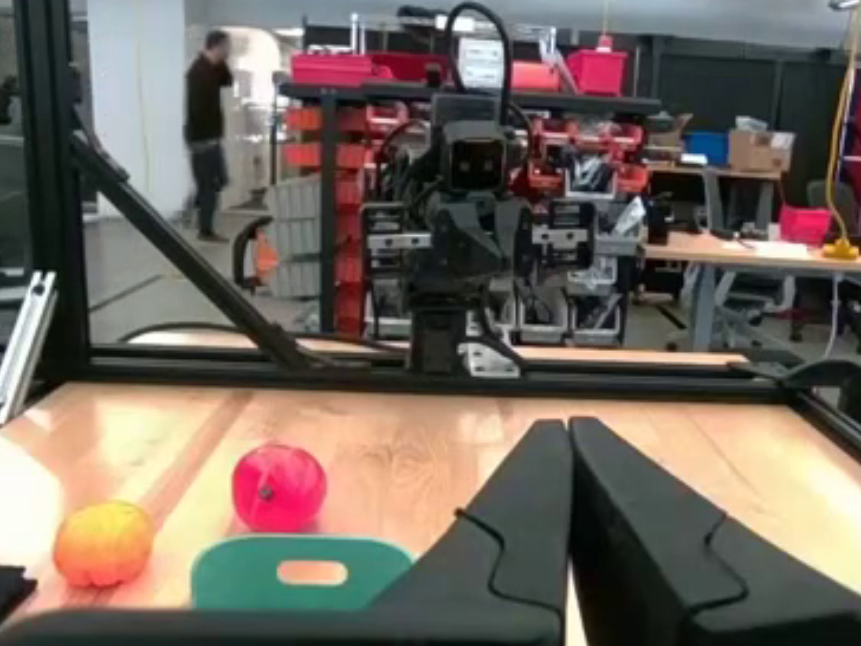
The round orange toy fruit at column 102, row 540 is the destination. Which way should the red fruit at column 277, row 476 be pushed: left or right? left
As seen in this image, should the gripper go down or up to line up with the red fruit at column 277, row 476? down
